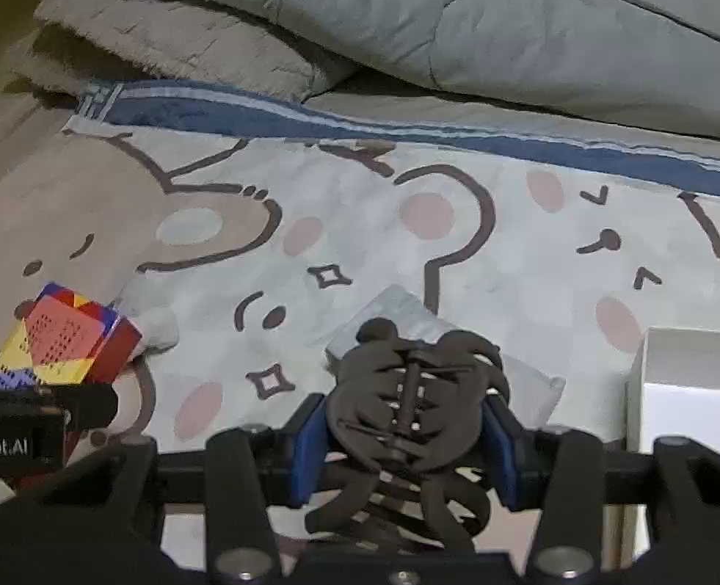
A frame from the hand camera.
* **distance the surface at (64, 179) to the surface at (282, 186):** 25.8 centimeters
* **Euclidean distance the surface at (691, 471) to the surface at (506, 46):** 57.8 centimeters
* **closer one (the surface at (282, 186), the surface at (691, 471)):** the surface at (691, 471)
* **est. distance the surface at (638, 211) to the surface at (216, 204):** 37.0 centimeters
* **camera depth of the surface at (638, 211):** 39.9 centimeters
* **the surface at (216, 204) z-depth:** 49.1 centimeters
